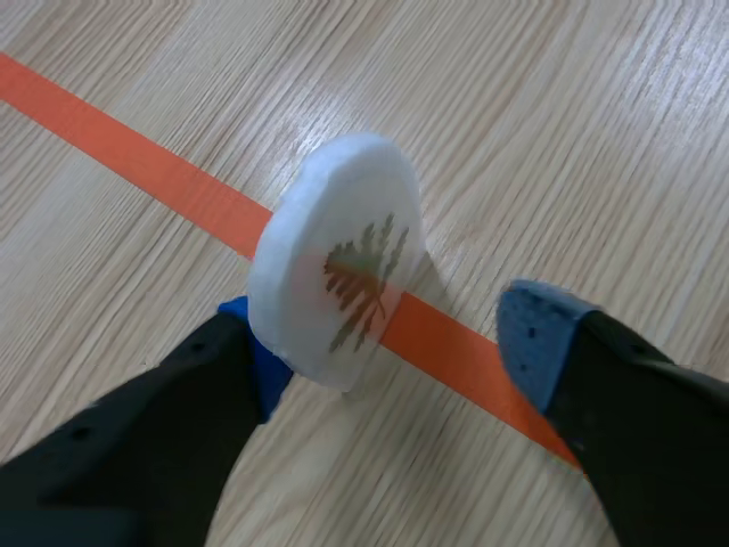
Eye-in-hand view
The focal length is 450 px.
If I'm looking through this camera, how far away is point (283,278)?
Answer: 8.4 centimetres
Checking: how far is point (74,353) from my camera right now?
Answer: 18.4 centimetres
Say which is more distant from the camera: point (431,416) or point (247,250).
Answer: point (247,250)
